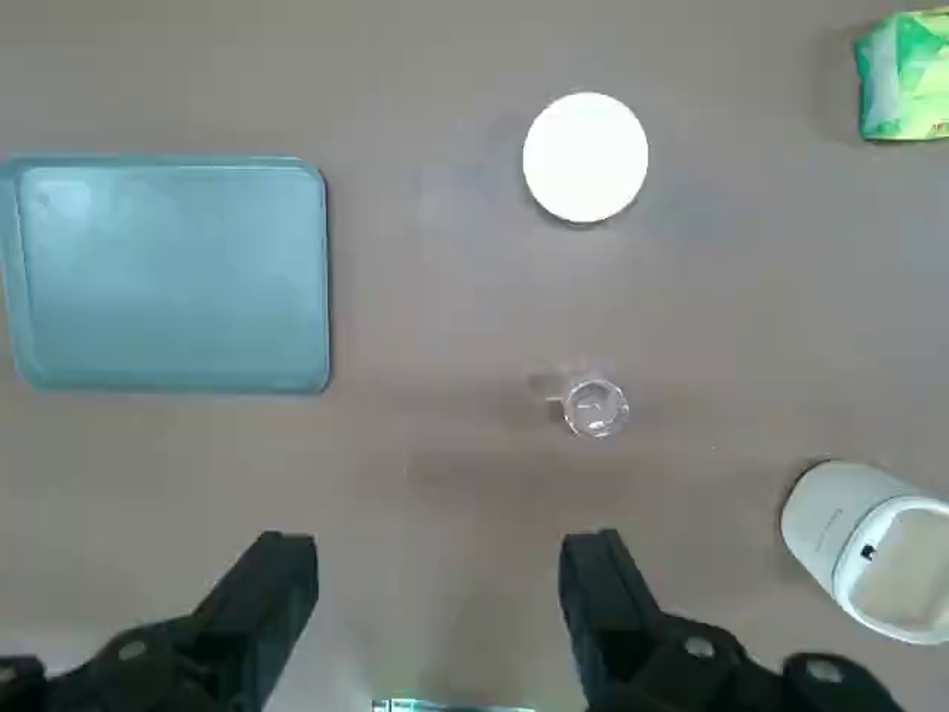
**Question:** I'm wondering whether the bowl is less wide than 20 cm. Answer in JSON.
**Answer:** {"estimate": true}

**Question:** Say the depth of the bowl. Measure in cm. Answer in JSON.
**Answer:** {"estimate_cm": 55.6}

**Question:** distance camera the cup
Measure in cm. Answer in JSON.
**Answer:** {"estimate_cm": 63.0}

